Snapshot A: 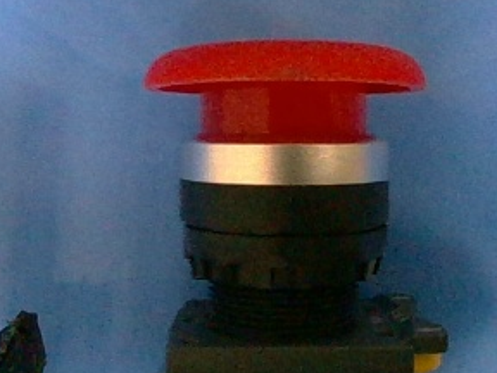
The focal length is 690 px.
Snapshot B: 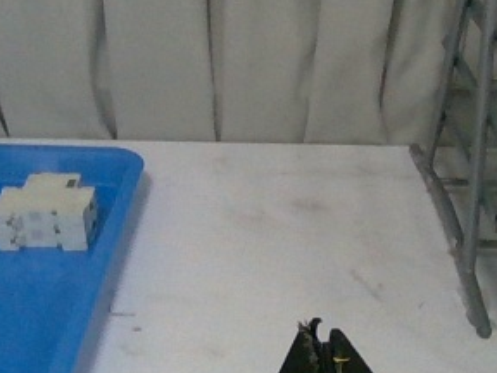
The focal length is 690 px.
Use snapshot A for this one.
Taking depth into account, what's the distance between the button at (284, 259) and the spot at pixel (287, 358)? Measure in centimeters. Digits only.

1.3

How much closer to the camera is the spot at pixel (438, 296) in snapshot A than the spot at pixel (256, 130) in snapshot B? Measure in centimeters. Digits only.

59.6

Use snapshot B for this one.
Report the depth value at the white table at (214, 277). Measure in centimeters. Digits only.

53.8

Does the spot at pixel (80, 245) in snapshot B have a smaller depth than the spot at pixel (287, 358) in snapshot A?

No.

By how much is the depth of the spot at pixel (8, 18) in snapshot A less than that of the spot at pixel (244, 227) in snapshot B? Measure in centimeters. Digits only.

47.7

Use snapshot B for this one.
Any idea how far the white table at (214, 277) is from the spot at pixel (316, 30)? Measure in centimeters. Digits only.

26.2

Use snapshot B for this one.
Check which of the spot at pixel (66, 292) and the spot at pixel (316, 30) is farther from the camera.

spot at pixel (316, 30)

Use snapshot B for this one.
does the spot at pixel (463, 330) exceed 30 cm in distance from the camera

Yes.

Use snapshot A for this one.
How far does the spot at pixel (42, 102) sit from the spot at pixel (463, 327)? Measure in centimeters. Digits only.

8.3

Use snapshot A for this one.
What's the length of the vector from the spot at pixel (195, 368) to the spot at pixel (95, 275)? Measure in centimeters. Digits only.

3.6

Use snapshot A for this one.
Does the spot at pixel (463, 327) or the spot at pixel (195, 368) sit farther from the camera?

spot at pixel (463, 327)

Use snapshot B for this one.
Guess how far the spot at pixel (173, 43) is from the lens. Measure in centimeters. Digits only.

65.6

